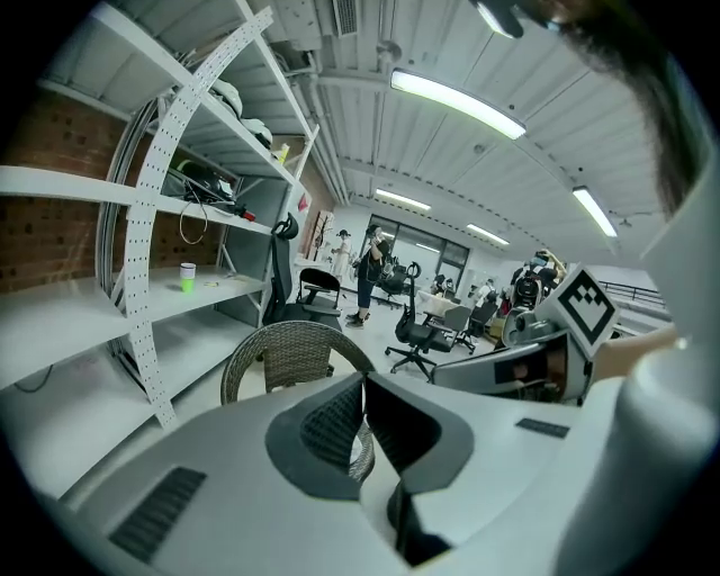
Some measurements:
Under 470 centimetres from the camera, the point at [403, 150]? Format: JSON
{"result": true}
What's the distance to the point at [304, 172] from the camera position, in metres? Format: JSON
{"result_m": 2.381}
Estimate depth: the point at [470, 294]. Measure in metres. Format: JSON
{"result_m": 4.629}
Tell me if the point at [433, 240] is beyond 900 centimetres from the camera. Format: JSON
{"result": false}
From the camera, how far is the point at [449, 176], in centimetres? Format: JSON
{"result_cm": 244.0}
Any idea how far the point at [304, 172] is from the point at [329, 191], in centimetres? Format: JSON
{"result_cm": 161.8}
